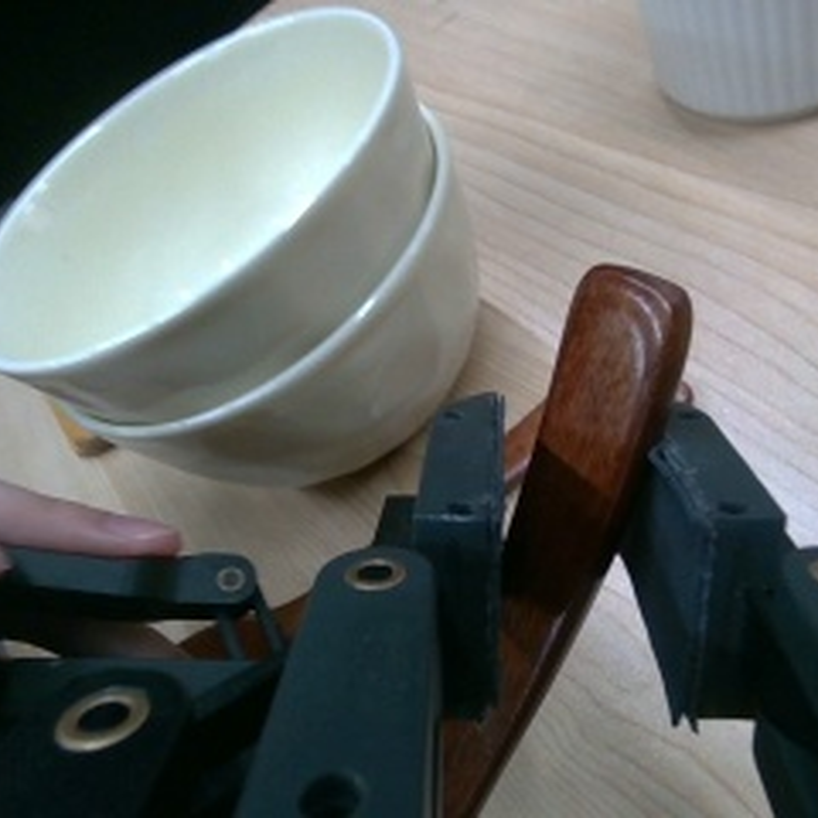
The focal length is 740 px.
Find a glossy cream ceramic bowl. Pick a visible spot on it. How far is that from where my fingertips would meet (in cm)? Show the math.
Where the fingertips would meet: pixel (560, 452), depth ≈ 11.2 cm
Glossy cream ceramic bowl: pixel (199, 236), depth ≈ 22.6 cm
Forward = object depth − fingertip depth = 22.6 − 11.2 = 11.4 cm
Right of the fingertips ≈ -10.1 cm
Down from the fingertips ≈ -5.9 cm
Straight-line distance = √(forward² + right² + down²) = √(11.4² + (-10.1)² + (-5.9)²) = 16.3 cm
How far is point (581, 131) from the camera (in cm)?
27.2
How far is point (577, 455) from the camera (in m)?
0.087
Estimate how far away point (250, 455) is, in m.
0.172
